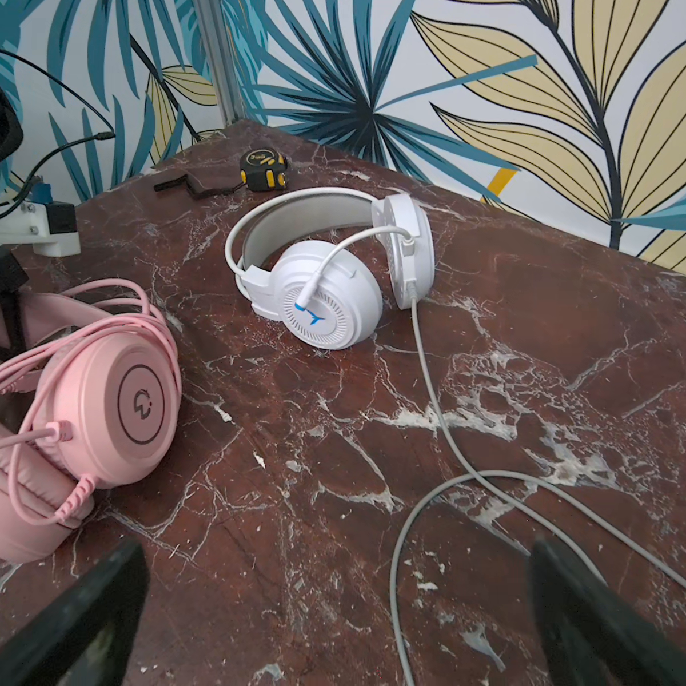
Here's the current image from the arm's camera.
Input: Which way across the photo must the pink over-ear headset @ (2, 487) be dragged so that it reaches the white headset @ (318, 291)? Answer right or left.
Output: right
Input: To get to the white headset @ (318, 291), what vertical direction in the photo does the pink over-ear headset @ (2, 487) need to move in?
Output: up
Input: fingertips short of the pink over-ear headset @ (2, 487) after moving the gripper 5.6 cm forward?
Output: yes
